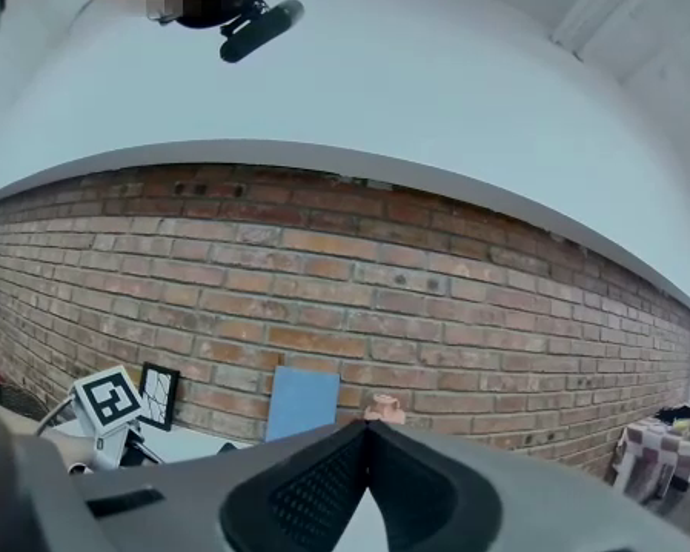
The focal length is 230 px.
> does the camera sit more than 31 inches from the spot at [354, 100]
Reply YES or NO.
NO
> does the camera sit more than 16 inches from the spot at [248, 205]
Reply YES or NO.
YES
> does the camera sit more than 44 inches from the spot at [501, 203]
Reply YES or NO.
NO
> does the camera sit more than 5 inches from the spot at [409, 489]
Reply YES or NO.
NO
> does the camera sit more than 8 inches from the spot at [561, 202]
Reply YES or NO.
YES
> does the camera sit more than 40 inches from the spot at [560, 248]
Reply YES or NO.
NO
